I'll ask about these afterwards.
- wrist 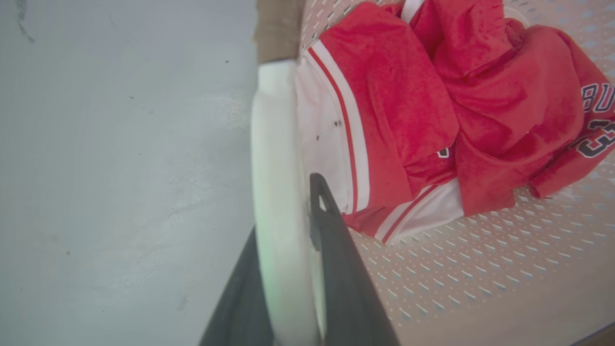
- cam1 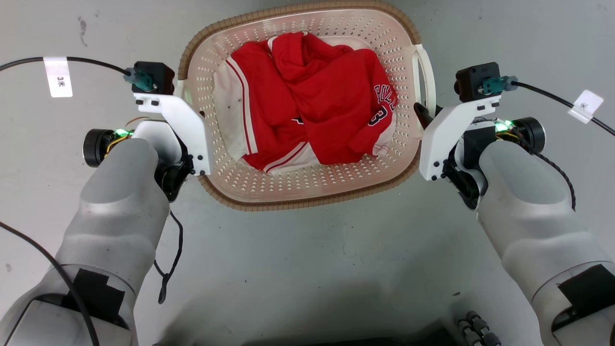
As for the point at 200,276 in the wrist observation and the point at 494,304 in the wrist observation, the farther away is the point at 200,276 in the wrist observation.
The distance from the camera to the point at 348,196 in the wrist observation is 21 cm.
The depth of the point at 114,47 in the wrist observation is 20 cm.
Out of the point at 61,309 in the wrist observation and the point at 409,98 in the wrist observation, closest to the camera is the point at 409,98 in the wrist observation.
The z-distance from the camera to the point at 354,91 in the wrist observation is 20 cm.
